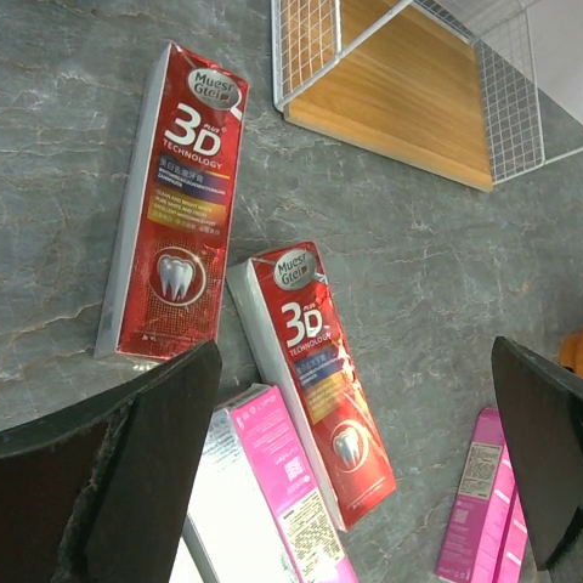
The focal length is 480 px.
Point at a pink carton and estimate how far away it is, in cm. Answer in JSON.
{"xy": [468, 559], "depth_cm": 41.4}
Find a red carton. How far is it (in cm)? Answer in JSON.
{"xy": [165, 282], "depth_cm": 26.7}
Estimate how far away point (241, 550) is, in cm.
27.4
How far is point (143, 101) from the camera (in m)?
0.30
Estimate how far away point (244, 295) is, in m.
0.32
